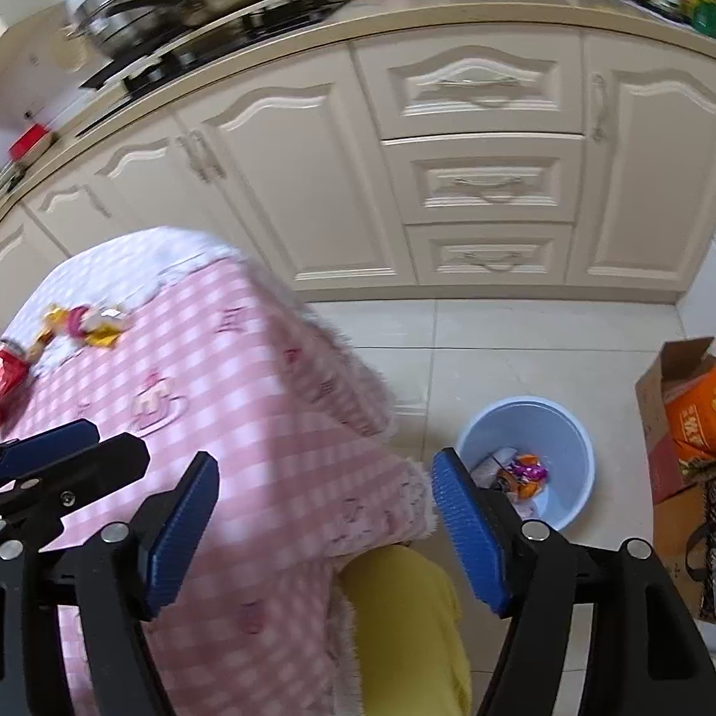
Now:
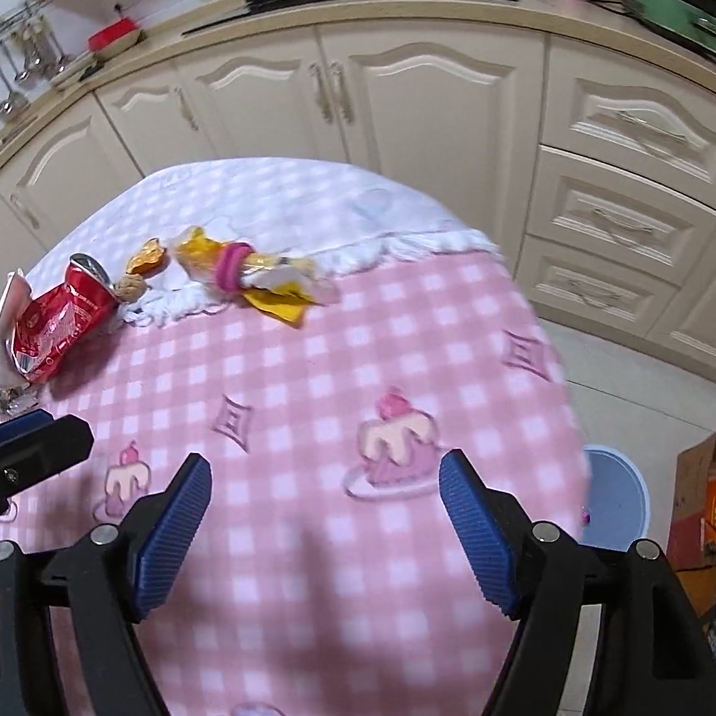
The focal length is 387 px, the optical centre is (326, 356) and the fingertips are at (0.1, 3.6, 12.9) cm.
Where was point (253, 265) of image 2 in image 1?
[85, 318]
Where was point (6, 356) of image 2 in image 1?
out of view
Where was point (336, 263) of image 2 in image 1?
[134, 302]
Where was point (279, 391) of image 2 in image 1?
[103, 389]
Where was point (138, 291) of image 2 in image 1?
[39, 354]
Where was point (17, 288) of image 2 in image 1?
out of view
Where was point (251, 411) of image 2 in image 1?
[90, 407]
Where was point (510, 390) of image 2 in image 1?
[217, 349]
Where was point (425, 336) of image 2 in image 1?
[174, 330]
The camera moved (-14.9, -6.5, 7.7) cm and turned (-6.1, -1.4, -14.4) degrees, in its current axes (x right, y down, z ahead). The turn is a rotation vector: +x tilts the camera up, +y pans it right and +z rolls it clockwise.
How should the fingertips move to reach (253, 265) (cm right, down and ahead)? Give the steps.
Same point in image 1: (85, 318)
Lens distortion: too large to triangulate
Depth ≈ 22.0 cm
Right of the camera = (x - centre x) × depth / focal length = (253 - 326) × 22.0 / 387 = -4.1 cm
Down from the camera = (y - centre y) × depth / focal length = (265 - 356) × 22.0 / 387 = -5.2 cm
Offset = (right, down, depth) - fingertips = (-4.1, -5.2, 22.0) - (0.1, 3.6, 12.9) = (-4.2, -8.8, 9.1) cm
Between the fingers? no
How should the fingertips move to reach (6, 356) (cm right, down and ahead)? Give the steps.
Same point in image 1: out of view, so can't triangulate
Depth ≈ 21.5 cm
Right of the camera ≈ -23.9 cm
Down from the camera ≈ 0.0 cm
Offset = (right, down, depth) - fingertips = (-23.9, 0.0, 21.5) - (0.1, 3.6, 12.9) = (-24.0, -3.6, 8.6) cm
Between the fingers? no
